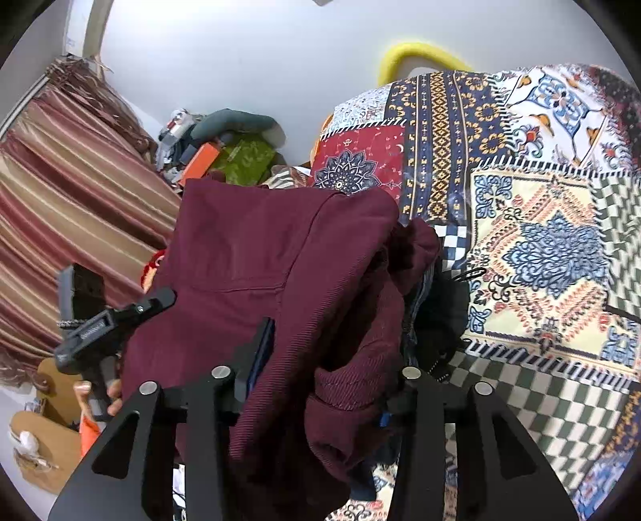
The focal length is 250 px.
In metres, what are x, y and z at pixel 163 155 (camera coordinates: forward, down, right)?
(1.312, -0.730, -0.990)

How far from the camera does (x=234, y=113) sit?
110.9cm

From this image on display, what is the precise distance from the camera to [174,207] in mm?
1401

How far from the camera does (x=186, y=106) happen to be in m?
1.229

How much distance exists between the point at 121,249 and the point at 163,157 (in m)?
0.662

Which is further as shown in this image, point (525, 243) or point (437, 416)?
point (525, 243)

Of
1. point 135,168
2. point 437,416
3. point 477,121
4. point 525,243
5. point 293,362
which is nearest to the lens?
point 437,416

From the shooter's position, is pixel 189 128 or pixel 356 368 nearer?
pixel 356 368

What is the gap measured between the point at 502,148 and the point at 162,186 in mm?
1689

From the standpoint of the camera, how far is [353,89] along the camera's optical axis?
94.6 centimetres

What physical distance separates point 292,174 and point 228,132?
0.703 m

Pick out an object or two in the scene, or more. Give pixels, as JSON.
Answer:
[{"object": "patchwork bed", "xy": [541, 241]}]

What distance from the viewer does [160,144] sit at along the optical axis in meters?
1.298

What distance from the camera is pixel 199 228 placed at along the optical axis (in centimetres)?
21.5

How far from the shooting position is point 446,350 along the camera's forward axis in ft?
0.497

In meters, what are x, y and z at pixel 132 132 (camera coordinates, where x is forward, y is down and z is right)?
(1.254, -0.976, -1.319)

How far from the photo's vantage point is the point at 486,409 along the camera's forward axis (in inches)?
2.09

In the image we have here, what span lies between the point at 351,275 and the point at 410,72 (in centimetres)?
111.5
